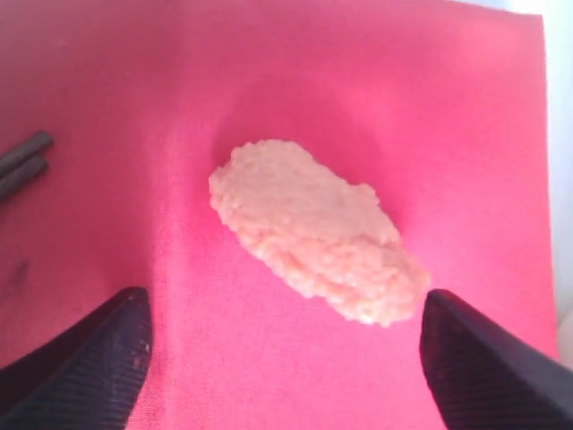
What's the range from the camera to the point at (134,209) in millimetres? Tell me briefly.
Answer: 127 mm.
Which has the larger depth value, the point at (440,167) or the point at (72,139)? Tell me briefly.
Answer: That's the point at (440,167).
What is the depth value of the point at (137,30) in millimetres? Tell me briefly.
Answer: It's about 129 mm away.
Distance from camera to the point at (354,119): does it exceed 300 mm? True or false?
Answer: False.
At what distance from the camera does the point at (331,120) appear in millimetres? Tell me briefly.
Answer: 146 mm.
From where this photo was taken, how far away is the point at (206,395) in millimetres? Tell me briefly.
Answer: The point at (206,395) sits about 130 mm away.
The point at (331,120) from the point at (137,30), distance in millimetres? Tell me briefly.
Answer: That's roughly 65 mm.
For the log: distance between the point at (354,119) and the point at (206,395) in millimetres? Tell me briefly.
Answer: Around 97 mm, point to point.
